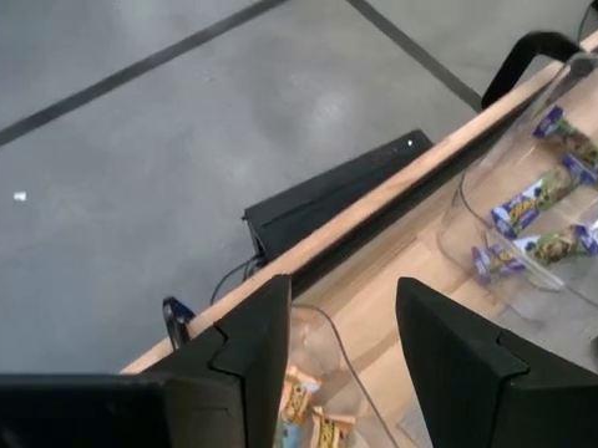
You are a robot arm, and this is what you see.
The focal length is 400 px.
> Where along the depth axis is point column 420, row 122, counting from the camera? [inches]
Roughly 62.7 in.
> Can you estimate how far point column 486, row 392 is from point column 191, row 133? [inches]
Roughly 63.5 in.
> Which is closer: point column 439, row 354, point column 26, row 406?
Point column 26, row 406.
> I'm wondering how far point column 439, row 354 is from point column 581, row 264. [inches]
Roughly 17.8 in.
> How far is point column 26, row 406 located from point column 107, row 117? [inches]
Roughly 70.2 in.
